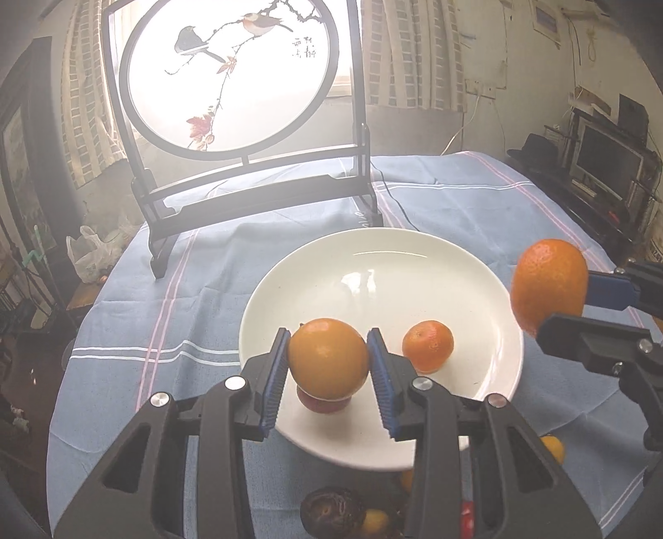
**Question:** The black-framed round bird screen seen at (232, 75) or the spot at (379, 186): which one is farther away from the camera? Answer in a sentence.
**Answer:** The spot at (379, 186) lies farther out.

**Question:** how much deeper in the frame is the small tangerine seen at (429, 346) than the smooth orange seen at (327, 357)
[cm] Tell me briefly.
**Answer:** by 7.9 centimetres

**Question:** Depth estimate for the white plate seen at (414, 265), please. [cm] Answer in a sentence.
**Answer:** Its depth is about 28.2 centimetres.

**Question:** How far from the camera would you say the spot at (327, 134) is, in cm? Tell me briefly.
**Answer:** Close to 93.5 centimetres.

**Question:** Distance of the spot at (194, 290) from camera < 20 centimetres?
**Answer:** no

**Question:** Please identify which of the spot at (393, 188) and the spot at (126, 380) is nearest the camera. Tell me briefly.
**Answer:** The spot at (126, 380), by the look of it.

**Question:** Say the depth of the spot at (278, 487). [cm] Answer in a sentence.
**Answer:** That's 13.6 centimetres.

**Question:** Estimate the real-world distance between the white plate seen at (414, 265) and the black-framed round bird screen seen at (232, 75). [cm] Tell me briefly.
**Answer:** Approximately 33.5 centimetres.

